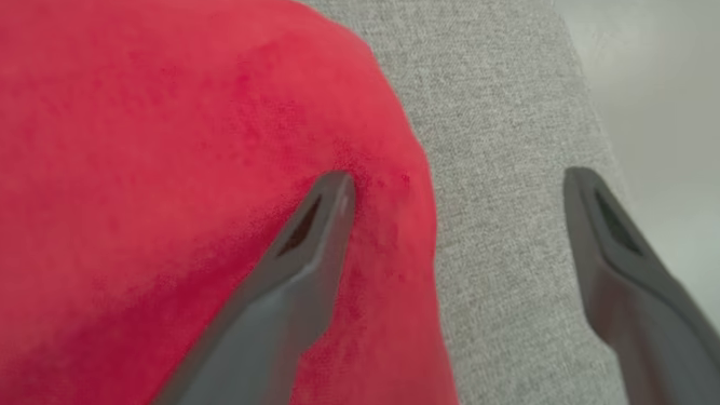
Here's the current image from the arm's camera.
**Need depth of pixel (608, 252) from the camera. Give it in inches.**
3.1

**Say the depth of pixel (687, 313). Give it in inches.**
2.7

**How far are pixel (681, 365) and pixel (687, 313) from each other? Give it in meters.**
0.008

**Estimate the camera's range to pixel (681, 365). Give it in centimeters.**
6.3

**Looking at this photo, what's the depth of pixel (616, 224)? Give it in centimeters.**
8.4

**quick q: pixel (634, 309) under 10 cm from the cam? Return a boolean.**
true

